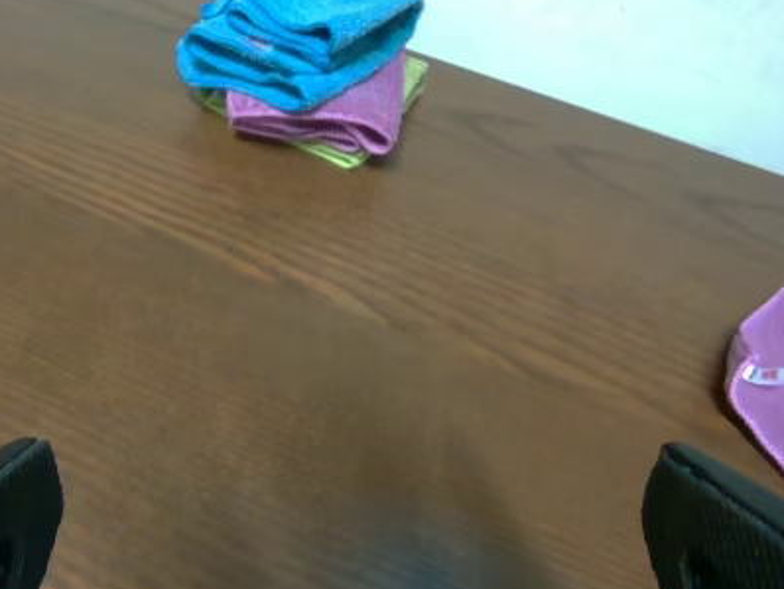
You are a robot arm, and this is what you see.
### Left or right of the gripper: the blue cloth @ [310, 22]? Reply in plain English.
Compared with the jaws, the blue cloth @ [310, 22] is off to the left.

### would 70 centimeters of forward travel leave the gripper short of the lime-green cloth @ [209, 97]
nope

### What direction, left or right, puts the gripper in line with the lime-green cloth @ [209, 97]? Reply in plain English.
To grasp the lime-green cloth @ [209, 97], the jaws have to slide left.

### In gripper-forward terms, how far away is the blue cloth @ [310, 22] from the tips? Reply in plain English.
The gripper's remaining advance to be level with the blue cloth @ [310, 22] is 333 millimeters.

